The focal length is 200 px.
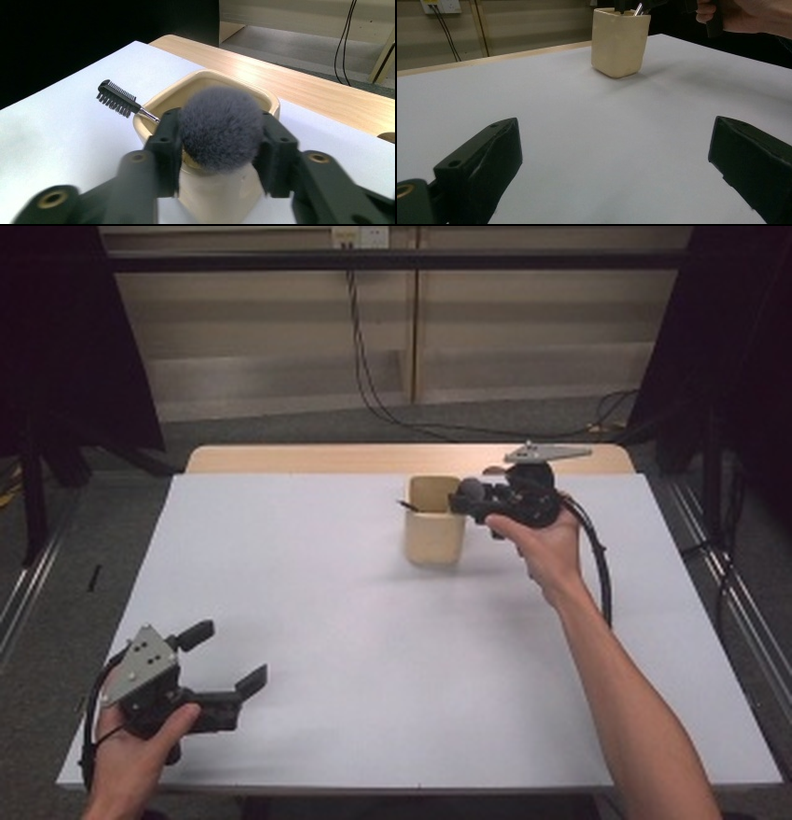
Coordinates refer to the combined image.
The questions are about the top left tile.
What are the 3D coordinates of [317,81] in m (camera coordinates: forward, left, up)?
(0.327, -0.196, 0.051)

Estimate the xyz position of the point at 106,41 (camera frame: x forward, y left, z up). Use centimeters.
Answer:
(79.7, 35.7, 27.9)

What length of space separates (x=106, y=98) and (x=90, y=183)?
162 mm

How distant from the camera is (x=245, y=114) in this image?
60 millimetres

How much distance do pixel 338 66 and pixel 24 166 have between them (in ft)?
5.069

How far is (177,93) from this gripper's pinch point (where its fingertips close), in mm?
62

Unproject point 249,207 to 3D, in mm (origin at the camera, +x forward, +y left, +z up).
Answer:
(172, -45, -81)

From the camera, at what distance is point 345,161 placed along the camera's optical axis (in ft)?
0.666

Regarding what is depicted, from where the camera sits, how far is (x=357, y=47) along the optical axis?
1.374 metres

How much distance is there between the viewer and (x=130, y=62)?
1.455ft

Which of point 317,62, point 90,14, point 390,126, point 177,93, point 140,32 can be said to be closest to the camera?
point 177,93

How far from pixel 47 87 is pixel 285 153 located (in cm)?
50.3

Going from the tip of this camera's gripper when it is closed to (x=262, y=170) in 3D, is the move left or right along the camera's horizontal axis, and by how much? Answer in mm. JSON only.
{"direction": "right", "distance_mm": 18}

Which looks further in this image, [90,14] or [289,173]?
[90,14]

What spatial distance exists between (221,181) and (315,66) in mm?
1468

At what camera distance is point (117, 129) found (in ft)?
0.974

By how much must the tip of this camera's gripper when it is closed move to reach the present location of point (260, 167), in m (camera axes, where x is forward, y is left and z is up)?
(-0.027, -0.018, -0.015)

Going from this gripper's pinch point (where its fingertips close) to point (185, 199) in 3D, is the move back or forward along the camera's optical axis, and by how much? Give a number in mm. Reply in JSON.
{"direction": "forward", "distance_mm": 39}

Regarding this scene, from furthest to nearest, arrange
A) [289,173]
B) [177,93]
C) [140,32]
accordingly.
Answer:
[140,32] → [177,93] → [289,173]

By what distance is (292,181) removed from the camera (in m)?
0.075

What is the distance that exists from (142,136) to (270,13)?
1401mm

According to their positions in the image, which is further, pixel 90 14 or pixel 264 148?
pixel 90 14

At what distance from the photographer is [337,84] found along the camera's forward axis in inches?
12.34

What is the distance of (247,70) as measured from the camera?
37.9 centimetres

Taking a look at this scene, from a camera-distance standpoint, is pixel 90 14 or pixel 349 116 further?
pixel 90 14

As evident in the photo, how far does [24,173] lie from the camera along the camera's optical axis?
0.879 ft

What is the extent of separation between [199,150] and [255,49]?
1.671 meters
